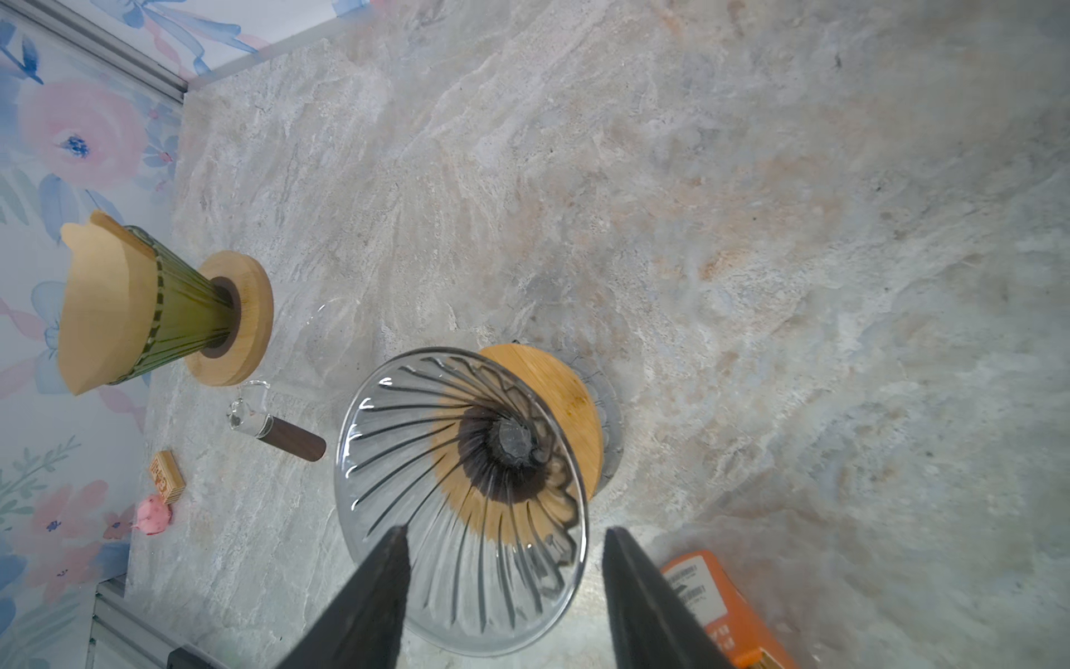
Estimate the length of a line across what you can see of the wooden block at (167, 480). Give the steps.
True span: about 6.7 cm
Opposite edges: (156, 452), (176, 500)
Span in pixels = sqrt((176 - 156)^2 + (500 - 452)^2) = 52 px
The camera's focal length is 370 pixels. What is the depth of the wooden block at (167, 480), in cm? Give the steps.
Distance = focal length * true span / span in pixels = 370 * 6.7 / 52 = 47.7 cm
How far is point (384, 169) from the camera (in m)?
0.401
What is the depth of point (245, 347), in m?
0.278
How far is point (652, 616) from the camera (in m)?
0.065
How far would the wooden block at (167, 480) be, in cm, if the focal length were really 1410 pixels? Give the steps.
Distance = focal length * true span / span in pixels = 1410 * 6.7 / 52 = 181.7 cm
